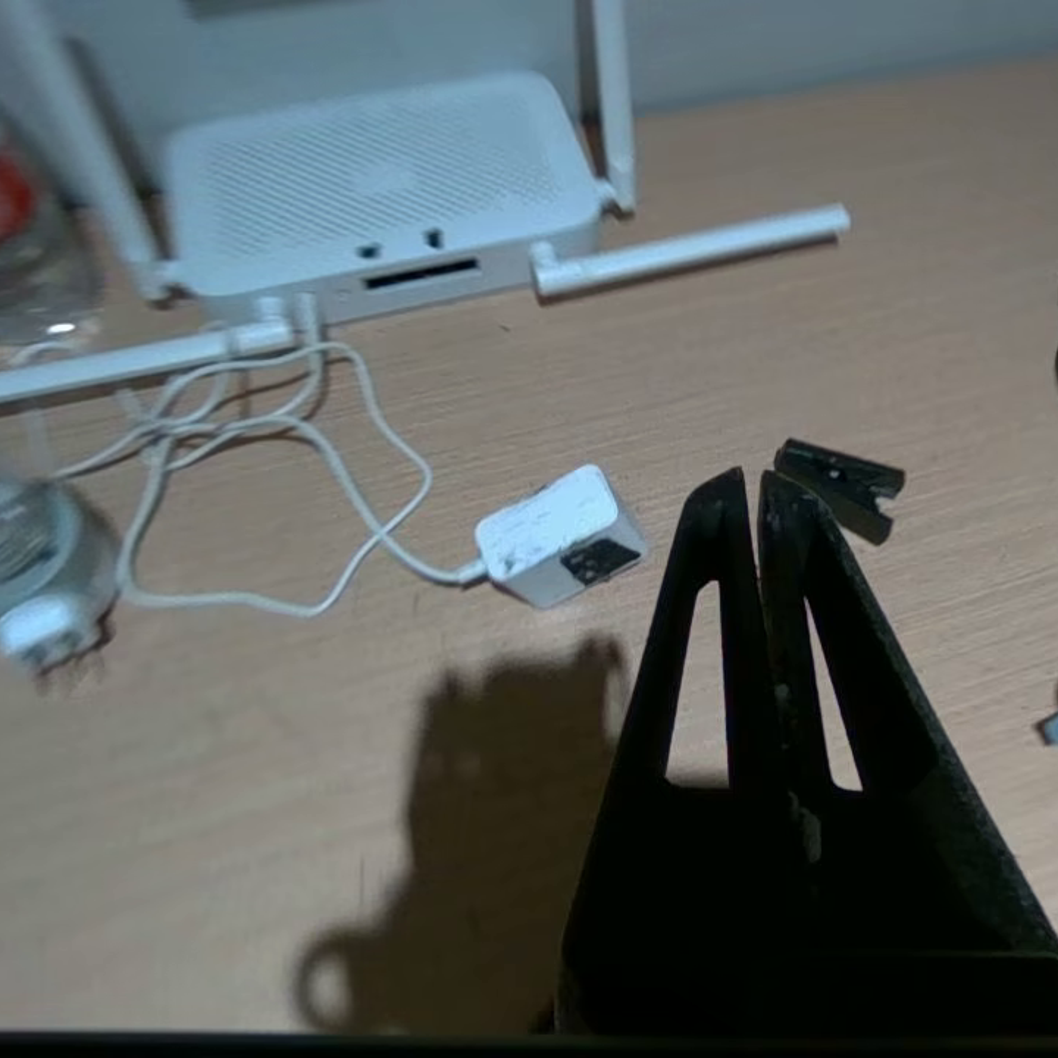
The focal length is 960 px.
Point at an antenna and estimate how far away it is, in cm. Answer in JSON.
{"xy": [110, 185], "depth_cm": 42.1}
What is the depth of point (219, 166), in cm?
50.3
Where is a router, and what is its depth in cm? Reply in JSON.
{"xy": [397, 200], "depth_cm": 49.5}
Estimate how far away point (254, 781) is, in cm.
37.8
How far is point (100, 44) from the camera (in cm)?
45.8
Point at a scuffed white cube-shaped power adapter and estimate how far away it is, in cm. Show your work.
Pixel: (560, 541)
Edge pixels: (491, 577), (623, 507)
Size in pixels = √((623 − 491)² + (577 − 507)²) = 149 px
Real size ≈ 6.0 cm
Distance = focal length × real size ÷ size in pixels = 960 × 6.0 ÷ 149 = 38.7 cm
